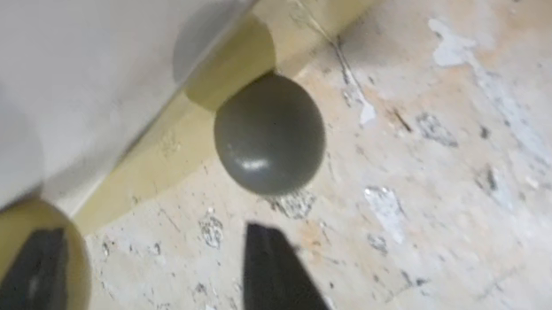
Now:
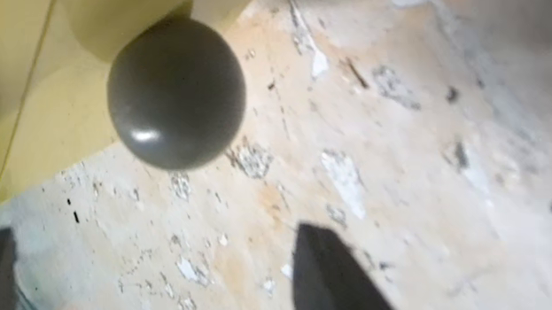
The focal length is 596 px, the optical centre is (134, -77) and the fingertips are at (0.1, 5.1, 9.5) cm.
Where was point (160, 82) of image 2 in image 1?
[267, 124]
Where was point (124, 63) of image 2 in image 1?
[230, 110]
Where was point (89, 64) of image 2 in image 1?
[198, 112]
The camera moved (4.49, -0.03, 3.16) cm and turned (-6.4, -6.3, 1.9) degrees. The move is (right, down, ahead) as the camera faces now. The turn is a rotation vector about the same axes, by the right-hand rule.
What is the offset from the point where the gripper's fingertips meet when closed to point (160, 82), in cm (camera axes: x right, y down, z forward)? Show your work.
Match in image 1: (267, 124)
Lens distortion: small
Without the rotation = (267, 124) rotated by (6.4, 6.3, -1.9) degrees = (338, 52)
Shift in x = 338 - 160 = 178 px
Pixels from centre = 338 - 134 = 204 px
Depth = (focal length * move right - pixels from centre * move ahead) / shift = (596 * 4.49 - 204 * 3.16) / 178 = (2676.04 - 644.64) / 178 = 2031.4 / 178 = 11.4 cm
Right of the camera: about 0.5 cm
Down from the camera: about 2.9 cm
From the fingertips = (right, down, depth) - fingertips = (0.5, 2.9, 11.4) - (0.1, 5.1, 9.5) = (0.4, -2.2, 1.9) cm
If I closed now, would that point be between the fingertips? no
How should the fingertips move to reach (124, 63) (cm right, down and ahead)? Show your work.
Match in image 1: (230, 110)
Lens distortion: small
Without the rotation = (230, 110) rotated by (6.4, 6.3, -1.9) degrees = (300, 38)
Shift in x = 300 - 124 = 176 px
Pixels from centre = 300 - 134 = 166 px
Depth = (focal length * move right - pixels from centre * move ahead) / shift = (596 * 4.49 - 166 * 3.16) / 176 = (2676.04 - 524.56) / 176 = 2151.48 / 176 = 12.2 cm
Right of the camera: about -0.2 cm
Down from the camera: about 2.7 cm
From the fingertips = (right, down, depth) - fingertips = (-0.2, 2.7, 12.2) - (0.1, 5.1, 9.5) = (-0.3, -2.4, 2.7) cm
If I closed now, would that point be between the fingertips? no
